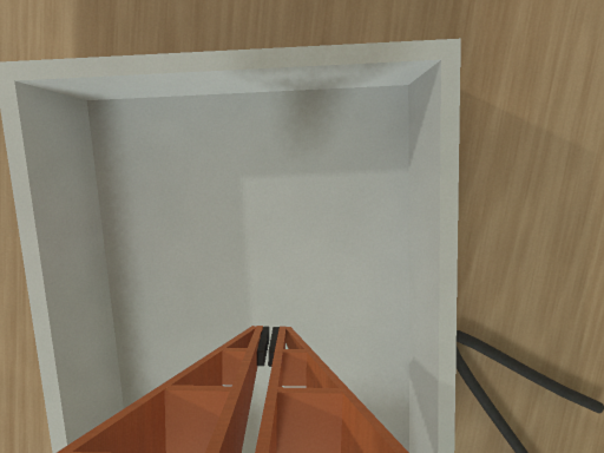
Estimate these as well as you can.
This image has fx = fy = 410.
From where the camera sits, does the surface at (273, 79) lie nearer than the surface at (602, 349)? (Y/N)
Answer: Y
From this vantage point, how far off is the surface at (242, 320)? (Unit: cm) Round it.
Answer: 19 centimetres
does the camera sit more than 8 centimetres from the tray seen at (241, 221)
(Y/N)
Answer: Y
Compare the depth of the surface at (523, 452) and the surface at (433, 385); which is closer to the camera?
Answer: The surface at (433, 385)
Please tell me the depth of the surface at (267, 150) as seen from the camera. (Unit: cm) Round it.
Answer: 18 centimetres
